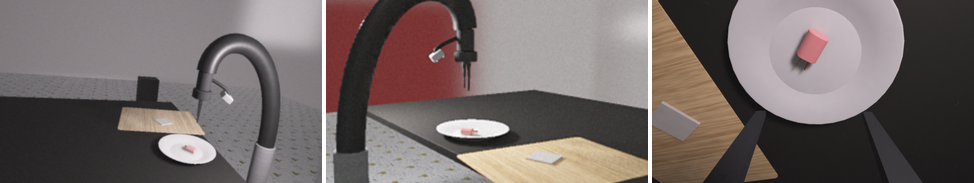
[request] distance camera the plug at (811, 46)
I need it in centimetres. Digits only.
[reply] 23.7
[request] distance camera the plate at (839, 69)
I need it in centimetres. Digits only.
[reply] 28.0
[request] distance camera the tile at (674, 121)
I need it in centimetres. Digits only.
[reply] 35.1
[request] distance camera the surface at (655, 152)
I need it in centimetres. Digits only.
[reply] 42.0
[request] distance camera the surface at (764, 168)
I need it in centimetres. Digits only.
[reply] 44.6
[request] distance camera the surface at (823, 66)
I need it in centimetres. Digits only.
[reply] 27.7
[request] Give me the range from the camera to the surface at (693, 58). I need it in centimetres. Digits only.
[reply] 27.7
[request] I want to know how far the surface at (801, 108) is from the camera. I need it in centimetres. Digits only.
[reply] 31.5
